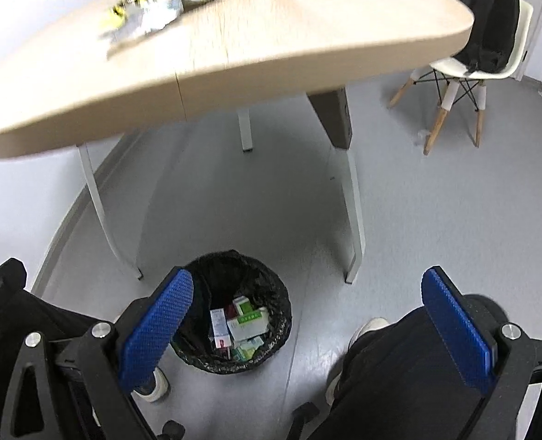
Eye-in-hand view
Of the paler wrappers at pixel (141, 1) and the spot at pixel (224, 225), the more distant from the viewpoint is the spot at pixel (224, 225).
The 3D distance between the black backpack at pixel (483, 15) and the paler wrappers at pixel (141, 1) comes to 106.1 centimeters.
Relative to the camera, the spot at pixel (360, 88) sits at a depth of 143.1 centimeters.
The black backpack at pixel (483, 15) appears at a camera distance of 57.6 centimeters.
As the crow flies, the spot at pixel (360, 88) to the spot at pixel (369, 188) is 77.3 centimeters.
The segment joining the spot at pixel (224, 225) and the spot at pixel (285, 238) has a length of 21.1 centimeters.
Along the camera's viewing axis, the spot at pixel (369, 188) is 100.7 centimeters out.
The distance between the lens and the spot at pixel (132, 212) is 100.9 centimeters.
